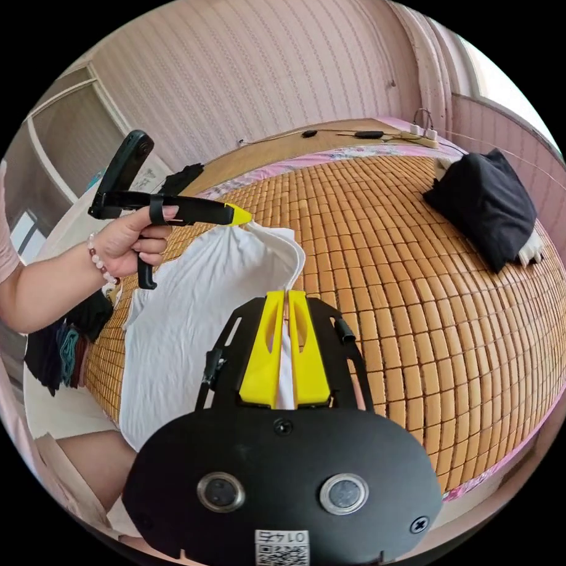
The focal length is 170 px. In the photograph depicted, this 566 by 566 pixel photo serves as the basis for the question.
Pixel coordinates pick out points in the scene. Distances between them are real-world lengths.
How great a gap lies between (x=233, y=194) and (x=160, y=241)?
50.1 cm

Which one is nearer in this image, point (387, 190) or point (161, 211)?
point (161, 211)

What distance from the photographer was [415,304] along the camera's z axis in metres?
0.195

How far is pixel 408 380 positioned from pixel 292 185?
0.533m

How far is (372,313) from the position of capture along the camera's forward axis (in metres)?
0.209

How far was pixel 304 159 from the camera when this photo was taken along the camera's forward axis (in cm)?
58.8

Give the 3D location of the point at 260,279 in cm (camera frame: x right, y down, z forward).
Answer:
(-4.0, -0.7, 31.1)

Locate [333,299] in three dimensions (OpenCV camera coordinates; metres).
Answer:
(0.072, 0.023, 0.240)

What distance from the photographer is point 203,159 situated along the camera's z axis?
4.337ft

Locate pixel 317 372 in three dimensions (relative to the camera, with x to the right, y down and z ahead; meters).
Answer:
(0.014, 0.036, 0.064)

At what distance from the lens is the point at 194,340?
27.5 centimetres

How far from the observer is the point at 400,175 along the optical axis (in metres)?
0.363

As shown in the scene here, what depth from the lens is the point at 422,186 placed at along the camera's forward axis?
0.320 m

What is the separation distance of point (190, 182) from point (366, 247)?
135.6cm

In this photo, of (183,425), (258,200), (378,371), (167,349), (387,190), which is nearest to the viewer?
(183,425)

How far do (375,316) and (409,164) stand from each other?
0.550 m

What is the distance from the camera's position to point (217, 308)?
1.005ft

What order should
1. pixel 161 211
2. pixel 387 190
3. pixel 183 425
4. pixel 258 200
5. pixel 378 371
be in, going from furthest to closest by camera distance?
1. pixel 258 200
2. pixel 387 190
3. pixel 378 371
4. pixel 161 211
5. pixel 183 425

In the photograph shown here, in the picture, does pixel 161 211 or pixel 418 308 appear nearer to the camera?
pixel 161 211

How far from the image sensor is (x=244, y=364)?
6.7cm

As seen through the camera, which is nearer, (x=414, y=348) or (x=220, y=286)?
(x=414, y=348)

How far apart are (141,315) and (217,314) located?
28.2 centimetres

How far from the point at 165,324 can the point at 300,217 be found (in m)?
0.384
